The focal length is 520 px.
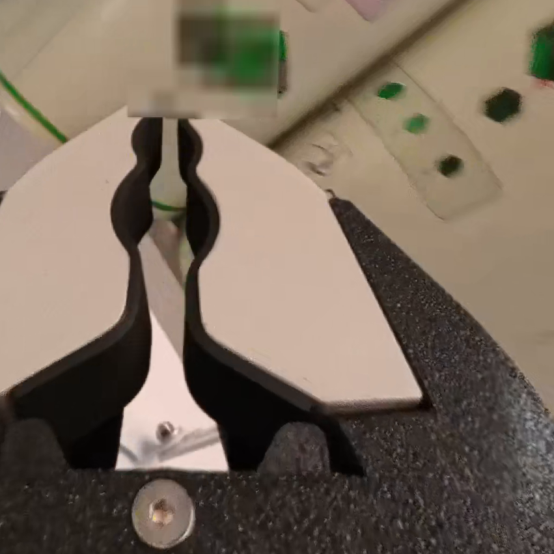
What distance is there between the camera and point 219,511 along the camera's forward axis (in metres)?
0.056

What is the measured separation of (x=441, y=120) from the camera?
14.4cm

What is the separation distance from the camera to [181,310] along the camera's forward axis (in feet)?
1.319

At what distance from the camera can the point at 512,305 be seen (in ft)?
0.516

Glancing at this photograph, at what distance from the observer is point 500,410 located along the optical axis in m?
0.075

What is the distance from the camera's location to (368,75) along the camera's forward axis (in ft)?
0.512

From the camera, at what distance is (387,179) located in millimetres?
147

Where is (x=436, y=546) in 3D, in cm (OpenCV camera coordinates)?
(1.3, 2.3, 5.8)

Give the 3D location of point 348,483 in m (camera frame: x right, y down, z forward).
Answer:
(0.006, 0.019, 0.061)

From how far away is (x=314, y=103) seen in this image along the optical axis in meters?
0.156

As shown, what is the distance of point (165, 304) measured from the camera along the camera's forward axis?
39.3cm
